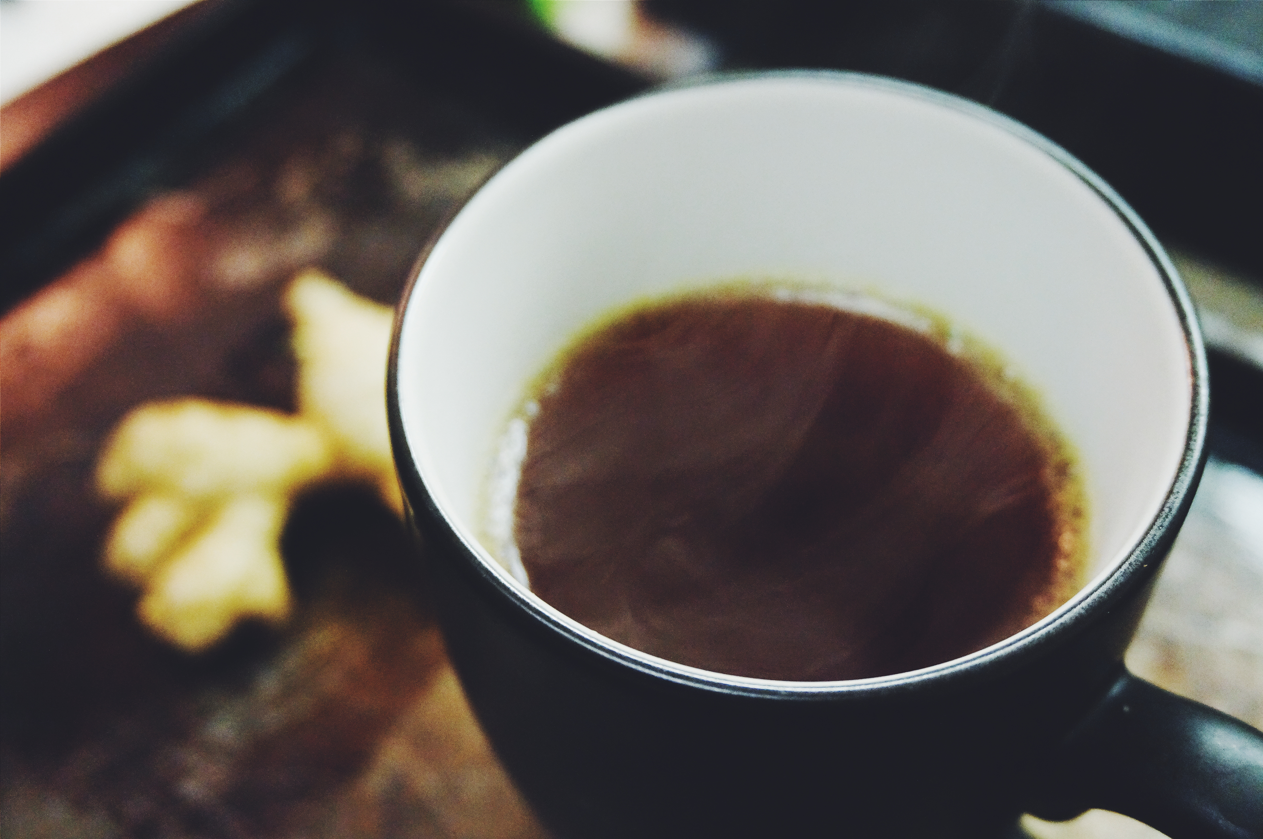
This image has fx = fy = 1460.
Measured across, the ginger root piece at (248, 472) comes to 45 millimetres.
Measured across, the mug rim at (942, 670) comes to 86 millimetres.
Of the ginger root piece at (248, 472) and the mug rim at (942, 670), nearest the camera position is the mug rim.
A string stretched from the mug rim at (942, 670) to the ginger root piece at (248, 472) would measure 131 millimetres.
